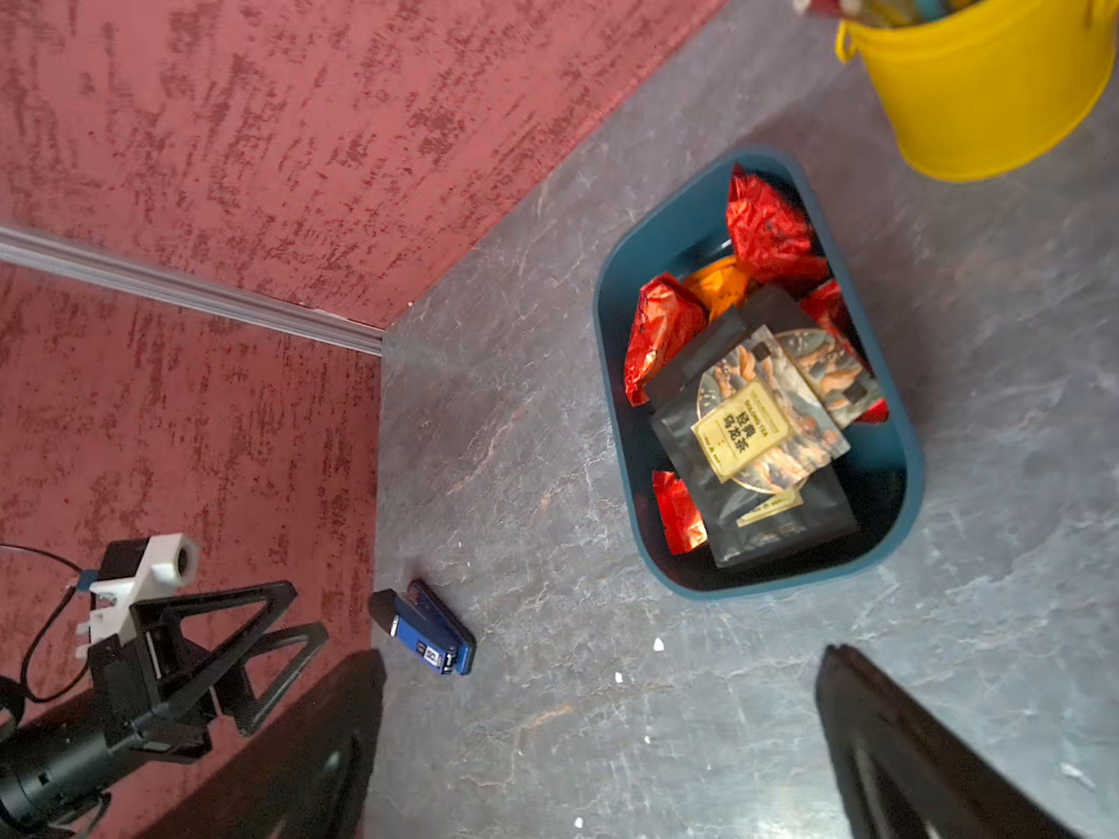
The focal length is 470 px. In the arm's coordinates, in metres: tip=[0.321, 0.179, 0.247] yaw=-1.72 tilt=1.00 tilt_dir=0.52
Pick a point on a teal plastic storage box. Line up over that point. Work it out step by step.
Teal plastic storage box: pixel (680, 237)
Spot straight below the gripper: (896, 597)
Offset right in the picture ≈ -0.098 m
Offset up in the picture ≈ 0.232 m
Picture right, in the arm's axes = (cos(yaw), sin(yaw)) = (cos(-1.72), sin(-1.72)) = (-0.149, -0.989)
Picture up, in the arm's axes = (-sin(yaw), cos(yaw)) = (0.989, -0.149)
Move = offset right × picture right + offset up × picture up = -0.098 × (-0.149, -0.989) + 0.232 × (0.989, -0.149) = (0.244, 0.062) m
Target = tip + move = (0.321, 0.179) + (0.244, 0.062) = (0.565, 0.241) m
Distance to move = √(0.244² + 0.062²) = 0.252 m
Already lined up (within 0.02 m)? 0.252 ≥ 0.02, so no
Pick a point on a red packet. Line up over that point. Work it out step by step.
Red packet: pixel (670, 312)
Spot straight below the gripper: (896, 597)
Offset right in the picture ≈ -0.097 m
Offset up in the picture ≈ 0.168 m
Picture right, in the arm's axes = (cos(yaw), sin(yaw)) = (cos(-1.72), sin(-1.72)) = (-0.149, -0.989)
Picture up, in the arm's axes = (-sin(yaw), cos(yaw)) = (0.989, -0.149)
Move = offset right × picture right + offset up × picture up = -0.097 × (-0.149, -0.989) + 0.168 × (0.989, -0.149) = (0.181, 0.071) m
Target = tip + move = (0.321, 0.179) + (0.181, 0.071) = (0.502, 0.250) m
Distance to move = √(0.181² + 0.071²) = 0.194 m
Already lined up (within 0.02 m)? 0.194 ≥ 0.02, so no
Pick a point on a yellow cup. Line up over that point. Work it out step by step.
Yellow cup: pixel (992, 80)
Spot straight below the gripper: (896, 597)
Offset right in the picture ≈ 0.082 m
Offset up in the picture ≈ 0.206 m
Picture right, in the arm's axes = (cos(yaw), sin(yaw)) = (cos(-1.72), sin(-1.72)) = (-0.149, -0.989)
Picture up, in the arm's axes = (-sin(yaw), cos(yaw)) = (0.989, -0.149)
Move = offset right × picture right + offset up × picture up = 0.082 × (-0.149, -0.989) + 0.206 × (0.989, -0.149) = (0.192, -0.112) m
Target = tip + move = (0.321, 0.179) + (0.192, -0.112) = (0.513, 0.067) m
Distance to move = √(0.192² + (-0.112)²) = 0.222 m
Already lined up (within 0.02 m)? 0.222 ≥ 0.02, so no
